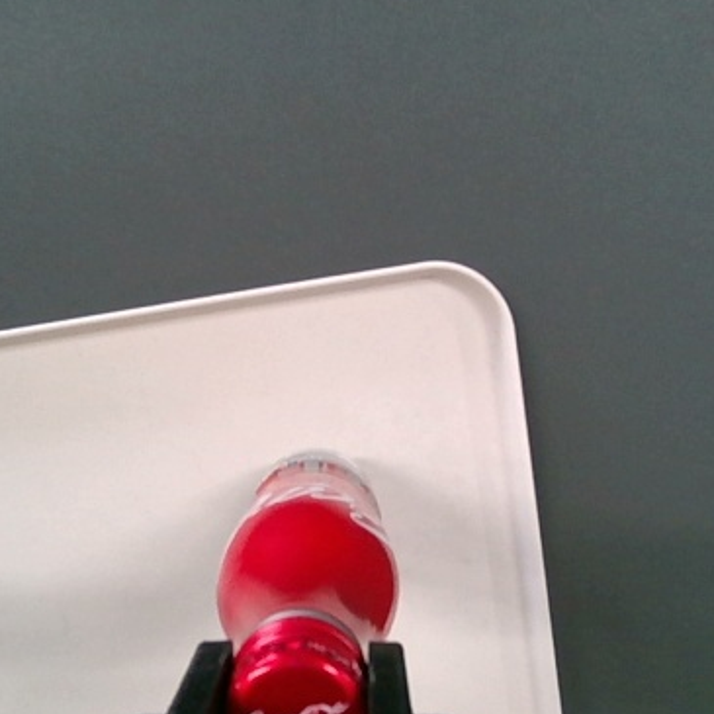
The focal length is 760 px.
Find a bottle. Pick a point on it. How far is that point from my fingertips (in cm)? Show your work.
Where the fingertips would meet: pixel (290, 684), depth: about 15.5 cm
Bottle: pixel (310, 572), depth: about 18.4 cm
Ahead = object depth - fingertip depth = 18.4 - 15.5 = 2.9 cm
Right of the fingertips: about 0.3 cm
Down from the fingertips: about -1.8 cm
Total distance = sqrt(ahead^2 + right^2 + down^2) = sqrt(2.9^2 + 0.3^2 + (-1.8)^2) = 3.4 cm
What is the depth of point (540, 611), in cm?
35.6
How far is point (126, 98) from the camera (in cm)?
32.1
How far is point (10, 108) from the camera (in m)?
0.322
